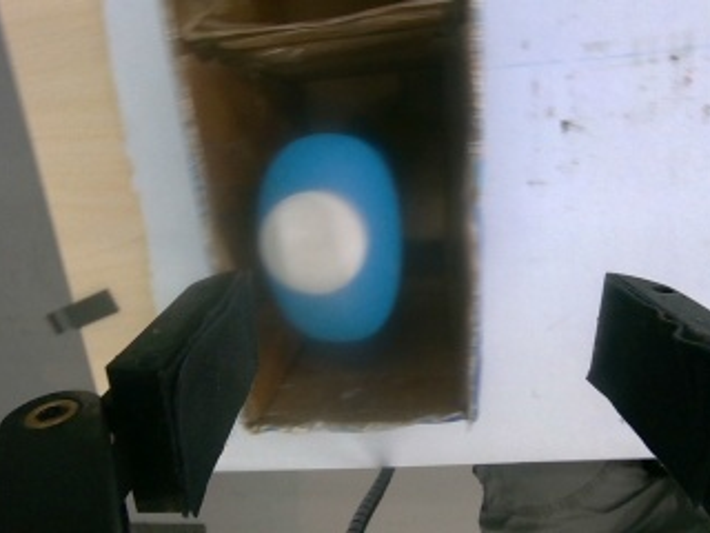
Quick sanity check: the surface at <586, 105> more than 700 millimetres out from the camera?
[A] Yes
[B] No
[B] No
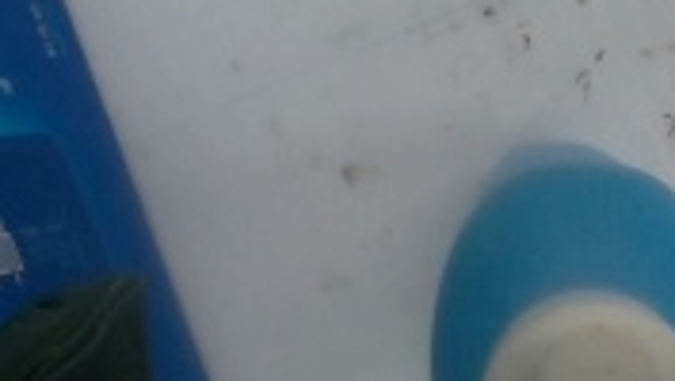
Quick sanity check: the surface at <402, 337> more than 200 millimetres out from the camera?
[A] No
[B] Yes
[B] Yes
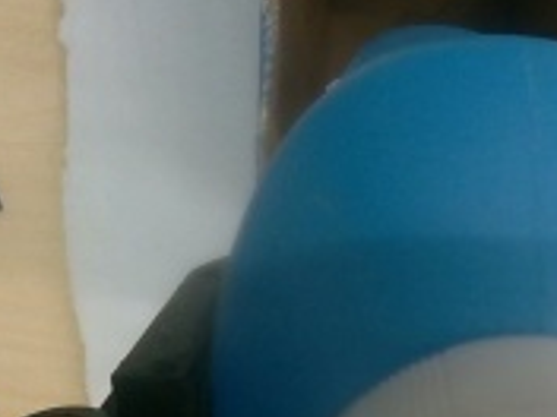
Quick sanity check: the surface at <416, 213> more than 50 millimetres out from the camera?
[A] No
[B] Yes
[B] Yes
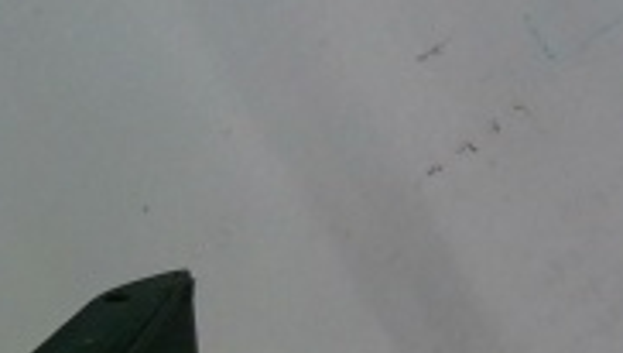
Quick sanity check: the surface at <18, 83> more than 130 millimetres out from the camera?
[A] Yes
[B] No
[A] Yes
